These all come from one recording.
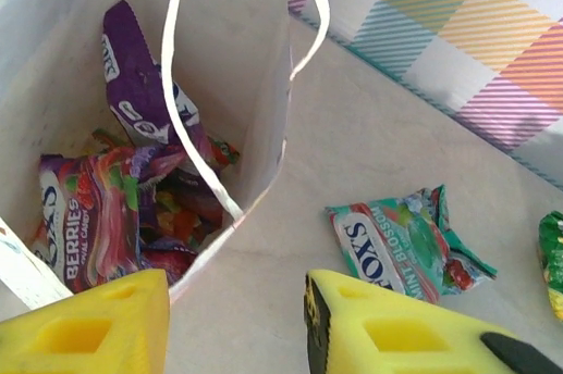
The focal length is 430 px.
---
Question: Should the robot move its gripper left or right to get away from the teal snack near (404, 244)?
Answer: Left

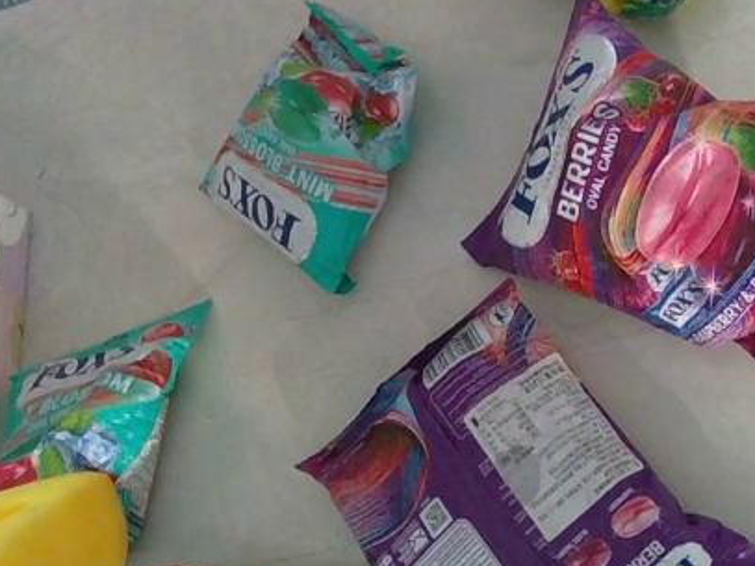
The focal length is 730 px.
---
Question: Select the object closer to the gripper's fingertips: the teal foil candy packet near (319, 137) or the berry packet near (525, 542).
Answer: The berry packet

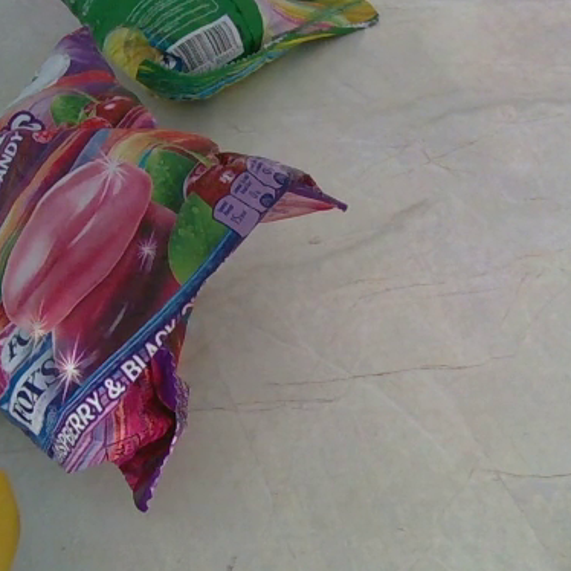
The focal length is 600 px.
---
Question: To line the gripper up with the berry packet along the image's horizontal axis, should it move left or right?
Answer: Left

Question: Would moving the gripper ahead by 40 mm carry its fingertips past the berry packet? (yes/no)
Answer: No

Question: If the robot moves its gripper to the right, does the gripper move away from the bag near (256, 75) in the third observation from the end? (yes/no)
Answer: No

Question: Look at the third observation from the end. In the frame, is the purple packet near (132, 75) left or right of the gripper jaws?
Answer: Left

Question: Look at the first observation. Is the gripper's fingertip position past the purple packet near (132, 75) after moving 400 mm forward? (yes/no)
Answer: Yes

